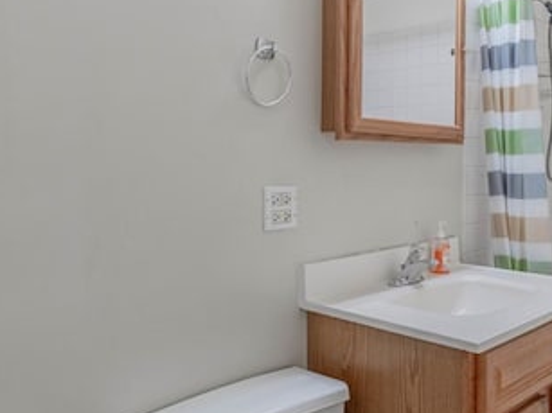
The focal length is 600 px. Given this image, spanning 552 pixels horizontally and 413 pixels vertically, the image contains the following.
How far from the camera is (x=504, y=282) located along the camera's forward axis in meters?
1.80

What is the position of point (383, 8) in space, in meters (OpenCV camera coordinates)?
(0.32, -0.58, 1.72)

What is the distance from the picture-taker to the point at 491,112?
6.73 feet

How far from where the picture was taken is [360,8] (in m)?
1.63

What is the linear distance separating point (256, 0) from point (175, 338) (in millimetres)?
837

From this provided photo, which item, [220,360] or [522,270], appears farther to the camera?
[522,270]

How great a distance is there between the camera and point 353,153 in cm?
175

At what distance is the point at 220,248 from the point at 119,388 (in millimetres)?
369

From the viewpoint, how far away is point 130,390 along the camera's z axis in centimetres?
138

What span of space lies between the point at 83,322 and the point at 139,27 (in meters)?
0.63

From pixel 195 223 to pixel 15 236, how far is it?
0.37 metres

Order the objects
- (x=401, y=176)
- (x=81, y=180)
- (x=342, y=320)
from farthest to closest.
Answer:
(x=401, y=176) > (x=342, y=320) > (x=81, y=180)

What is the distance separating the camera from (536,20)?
246 centimetres

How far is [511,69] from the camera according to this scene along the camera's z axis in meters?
1.99

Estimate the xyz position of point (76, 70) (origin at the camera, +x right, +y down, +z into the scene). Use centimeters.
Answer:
(-38, -27, 129)

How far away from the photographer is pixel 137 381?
1385 mm

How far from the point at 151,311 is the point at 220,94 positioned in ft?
1.71

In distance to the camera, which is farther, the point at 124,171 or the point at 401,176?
the point at 401,176

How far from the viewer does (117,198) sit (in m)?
1.34

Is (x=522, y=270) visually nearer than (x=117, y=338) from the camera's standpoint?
No

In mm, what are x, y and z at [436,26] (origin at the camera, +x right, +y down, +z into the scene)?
(526, -594, 1905)

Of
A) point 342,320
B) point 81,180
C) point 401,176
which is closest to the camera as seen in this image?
point 81,180

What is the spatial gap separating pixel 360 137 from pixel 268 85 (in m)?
0.29
